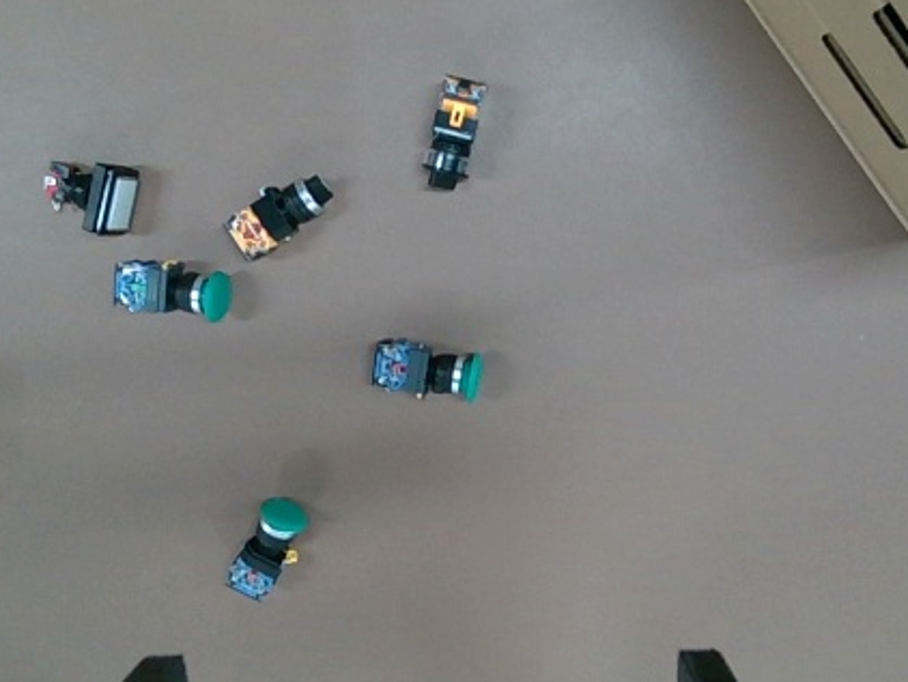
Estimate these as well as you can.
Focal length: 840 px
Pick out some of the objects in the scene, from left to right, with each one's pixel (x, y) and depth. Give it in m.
1. small black device: [106, 194]; 0.591 m
2. blue bottle with teal cap: [257, 569]; 0.650 m
3. small black device: [276, 214]; 0.593 m
4. small black device: [455, 121]; 0.568 m

